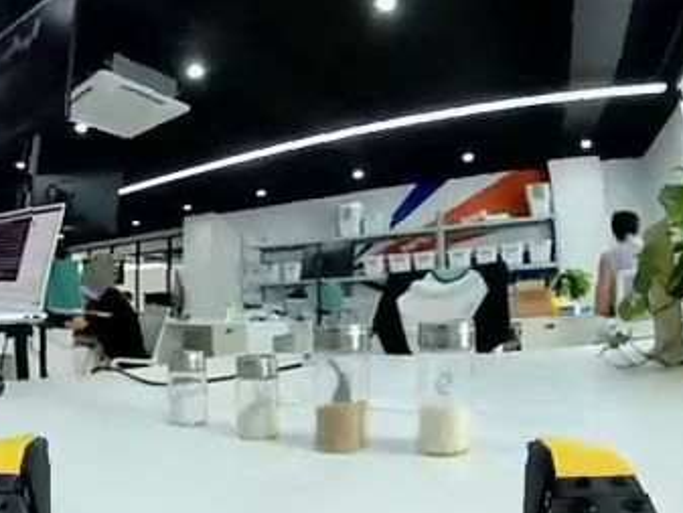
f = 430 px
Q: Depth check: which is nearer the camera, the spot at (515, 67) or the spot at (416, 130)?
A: the spot at (515, 67)
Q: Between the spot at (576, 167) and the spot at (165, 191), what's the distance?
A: 5.38 metres
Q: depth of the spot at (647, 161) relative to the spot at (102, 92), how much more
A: 1.44 metres
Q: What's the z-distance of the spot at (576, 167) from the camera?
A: 4.64 metres
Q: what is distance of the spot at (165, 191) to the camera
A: 5.44 metres
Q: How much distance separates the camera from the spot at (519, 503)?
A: 0.24 metres
